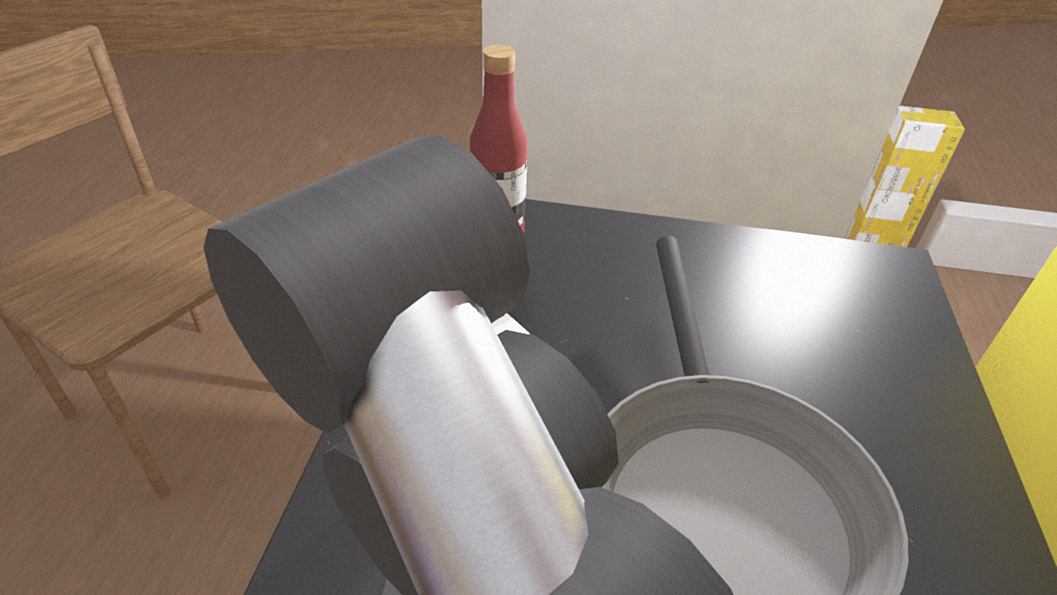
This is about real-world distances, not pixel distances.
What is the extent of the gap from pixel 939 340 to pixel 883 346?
64 millimetres

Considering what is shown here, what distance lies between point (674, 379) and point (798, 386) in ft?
0.475

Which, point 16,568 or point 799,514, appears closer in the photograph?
point 799,514

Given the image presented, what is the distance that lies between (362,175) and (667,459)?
39.5cm

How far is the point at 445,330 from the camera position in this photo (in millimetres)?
301

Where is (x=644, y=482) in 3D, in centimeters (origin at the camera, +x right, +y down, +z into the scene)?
(9.6, 15.3, 58.7)

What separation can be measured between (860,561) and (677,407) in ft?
0.593

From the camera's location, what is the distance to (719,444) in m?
0.619

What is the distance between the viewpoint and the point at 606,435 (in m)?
0.361

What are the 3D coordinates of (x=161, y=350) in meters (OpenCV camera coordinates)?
(-1.001, 0.145, 1.926)

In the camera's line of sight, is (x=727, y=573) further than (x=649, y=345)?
No

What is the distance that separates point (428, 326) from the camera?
0.300 metres

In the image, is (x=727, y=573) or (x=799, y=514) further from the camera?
(x=799, y=514)

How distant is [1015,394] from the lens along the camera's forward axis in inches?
34.21

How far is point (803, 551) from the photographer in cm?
54.5

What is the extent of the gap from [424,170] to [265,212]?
0.239 ft

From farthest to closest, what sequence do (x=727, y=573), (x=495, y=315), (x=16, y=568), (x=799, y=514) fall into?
(x=16, y=568), (x=799, y=514), (x=727, y=573), (x=495, y=315)

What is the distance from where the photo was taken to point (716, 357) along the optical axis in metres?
0.703

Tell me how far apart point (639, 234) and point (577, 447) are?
0.535m

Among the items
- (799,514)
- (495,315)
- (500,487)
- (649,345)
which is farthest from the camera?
(649,345)

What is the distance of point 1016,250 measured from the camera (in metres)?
2.236

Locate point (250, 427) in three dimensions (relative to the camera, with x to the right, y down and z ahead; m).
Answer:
(-0.687, 0.322, 1.746)

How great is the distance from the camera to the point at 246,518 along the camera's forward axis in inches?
61.51
